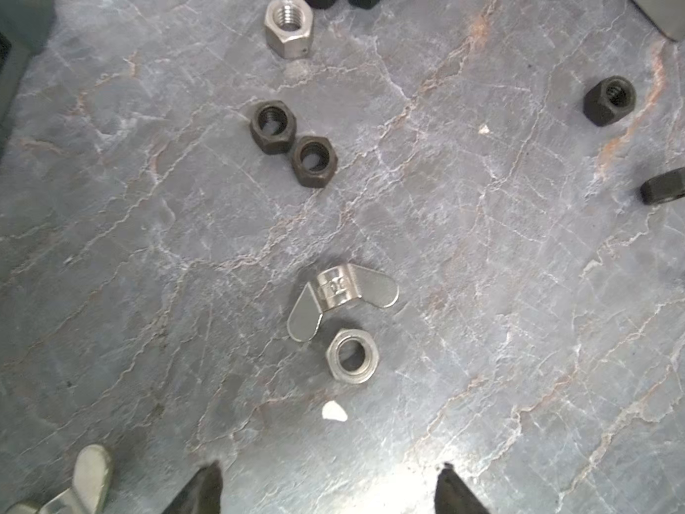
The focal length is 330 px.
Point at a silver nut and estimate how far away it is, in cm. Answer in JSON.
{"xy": [282, 33], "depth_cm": 16.8}
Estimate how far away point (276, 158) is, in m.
0.17
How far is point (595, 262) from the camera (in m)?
0.18
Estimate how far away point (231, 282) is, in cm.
16.4
